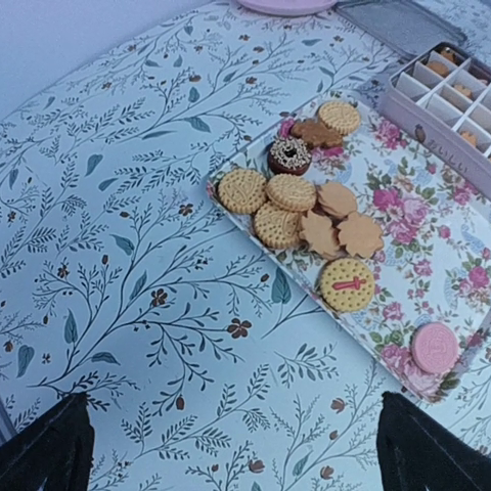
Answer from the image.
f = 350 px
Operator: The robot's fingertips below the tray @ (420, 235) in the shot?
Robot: yes
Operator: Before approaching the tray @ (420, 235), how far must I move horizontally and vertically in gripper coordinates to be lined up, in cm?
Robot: 17.9 cm right; 3.9 cm down
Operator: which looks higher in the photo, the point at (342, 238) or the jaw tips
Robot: the point at (342, 238)
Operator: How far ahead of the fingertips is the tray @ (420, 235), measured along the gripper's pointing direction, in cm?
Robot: 21.4 cm
